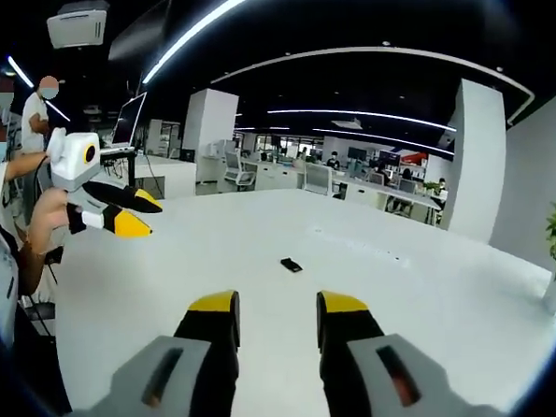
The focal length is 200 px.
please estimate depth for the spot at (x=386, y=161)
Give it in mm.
4308 mm.
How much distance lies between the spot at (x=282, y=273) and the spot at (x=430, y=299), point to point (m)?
0.286 m.
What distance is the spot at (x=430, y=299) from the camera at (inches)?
9.9 in.
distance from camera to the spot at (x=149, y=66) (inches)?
104.1 in.
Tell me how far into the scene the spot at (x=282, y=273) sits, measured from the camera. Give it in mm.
328 mm.
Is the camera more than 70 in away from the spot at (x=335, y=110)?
Yes.
